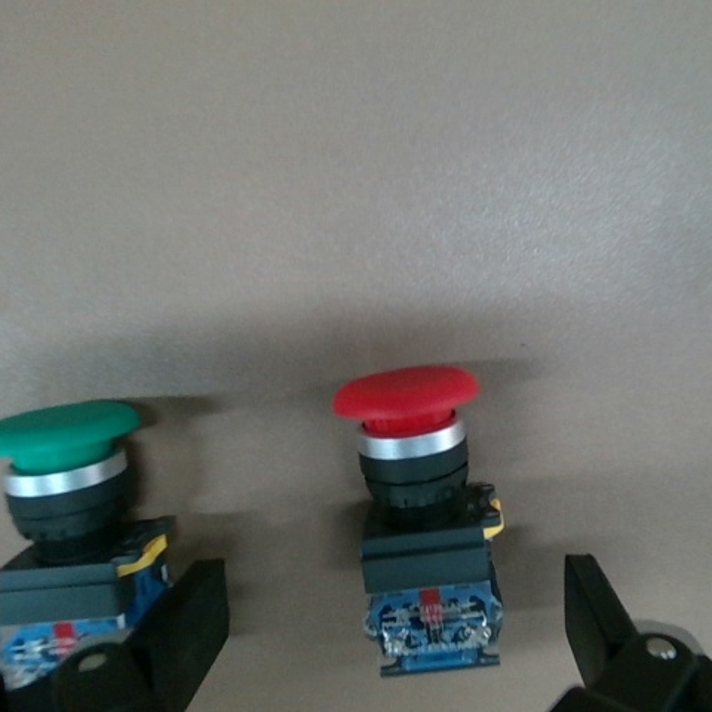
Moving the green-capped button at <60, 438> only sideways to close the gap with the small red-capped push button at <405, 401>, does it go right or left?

right

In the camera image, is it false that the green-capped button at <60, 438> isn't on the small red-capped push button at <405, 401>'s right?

no

